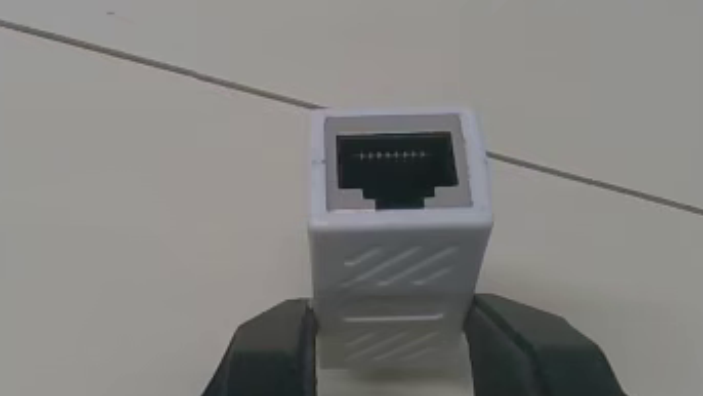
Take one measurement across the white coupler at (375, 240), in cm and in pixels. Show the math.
Physical size: about 2.0 cm
Endpoints: (310, 240), (488, 240)
Apparent size = 488 - 310 = 178 px
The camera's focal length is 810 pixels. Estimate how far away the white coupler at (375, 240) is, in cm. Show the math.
Depth = focal length * physical size / apparent size = 810 * 2.0 / 178 = 9.1 cm
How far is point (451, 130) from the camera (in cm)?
9.5
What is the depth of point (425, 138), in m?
0.09
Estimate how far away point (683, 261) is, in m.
0.13
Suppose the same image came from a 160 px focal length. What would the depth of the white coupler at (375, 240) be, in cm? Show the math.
Depth = focal length * physical size / apparent size = 160 * 2.0 / 178 = 1.8 cm
